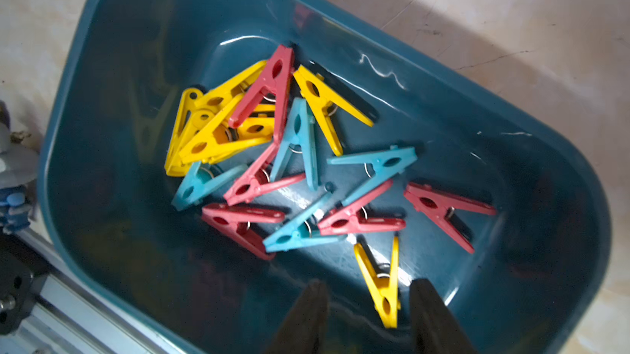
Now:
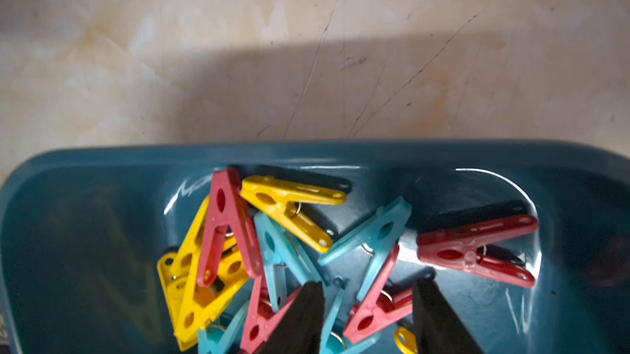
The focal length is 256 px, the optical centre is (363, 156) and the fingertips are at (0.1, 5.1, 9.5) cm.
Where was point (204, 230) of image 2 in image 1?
[251, 84]
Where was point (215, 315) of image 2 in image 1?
[217, 158]
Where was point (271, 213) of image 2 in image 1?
[311, 102]
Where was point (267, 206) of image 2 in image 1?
[311, 95]
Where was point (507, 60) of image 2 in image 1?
[530, 94]
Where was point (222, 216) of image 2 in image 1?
[272, 82]
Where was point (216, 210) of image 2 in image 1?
[269, 74]
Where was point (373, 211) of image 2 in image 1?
[386, 146]
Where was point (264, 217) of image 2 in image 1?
[303, 103]
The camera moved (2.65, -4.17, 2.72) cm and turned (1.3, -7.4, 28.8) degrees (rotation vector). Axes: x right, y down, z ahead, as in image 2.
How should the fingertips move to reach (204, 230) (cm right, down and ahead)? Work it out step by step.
In image 1: (251, 84)
Lens distortion: small, but non-square pixels can throw off triangulation
Estimated depth ≈ 13.8 cm
Right of the camera ≈ -8.6 cm
Down from the camera ≈ 3.7 cm
From the fingertips = (right, down, depth) - fingertips = (-8.6, 3.7, 13.8) - (0.1, 5.1, 9.5) = (-8.7, -1.4, 4.3) cm
Between the fingers? no
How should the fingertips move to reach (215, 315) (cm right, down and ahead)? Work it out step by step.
In image 1: (217, 158)
Lens distortion: small, but non-square pixels can throw off triangulation
Estimated depth ≈ 14.9 cm
Right of the camera ≈ -8.6 cm
Down from the camera ≈ 8.7 cm
From the fingertips = (right, down, depth) - fingertips = (-8.6, 8.7, 14.9) - (0.1, 5.1, 9.5) = (-8.7, 3.6, 5.4) cm
Between the fingers? no
